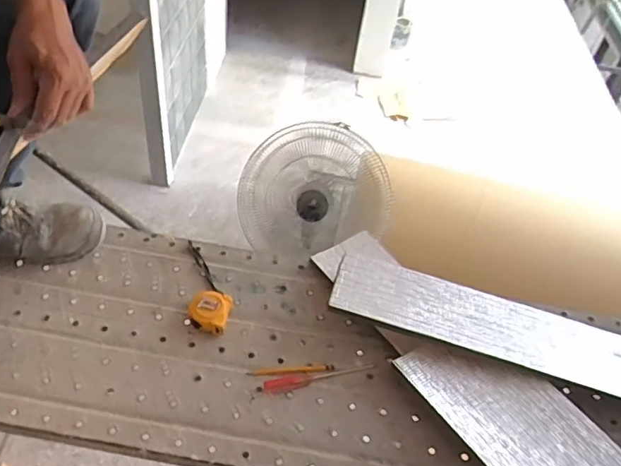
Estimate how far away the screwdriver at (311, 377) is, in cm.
87.5
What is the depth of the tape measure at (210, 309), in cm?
91.8
